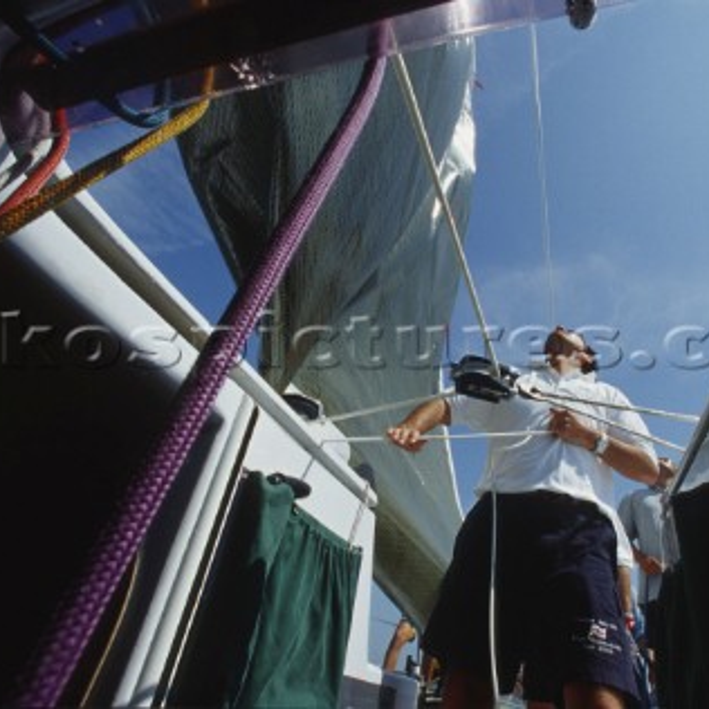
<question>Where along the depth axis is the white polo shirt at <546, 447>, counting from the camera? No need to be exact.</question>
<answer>7 ft.</answer>
